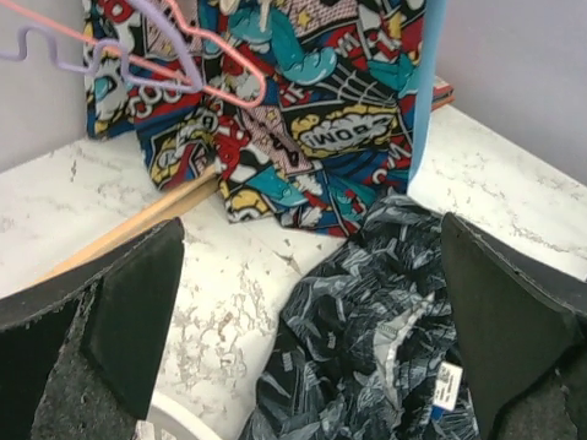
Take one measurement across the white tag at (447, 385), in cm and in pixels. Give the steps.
Actual size ≈ 4.5 cm
Edges: (443, 408), (452, 365)
Apparent size = √((452 - 443)² + (408 - 365)²) = 44 px
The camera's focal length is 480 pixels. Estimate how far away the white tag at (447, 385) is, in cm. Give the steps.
Depth = focal length × actual size / apparent size = 480 × 4.5 / 44 = 49.1 cm
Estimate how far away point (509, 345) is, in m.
0.095
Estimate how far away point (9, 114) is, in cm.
67.3
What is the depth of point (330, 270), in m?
0.619
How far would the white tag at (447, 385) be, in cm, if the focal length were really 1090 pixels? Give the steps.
Depth = focal length × actual size / apparent size = 1090 × 4.5 / 44 = 111.5 cm
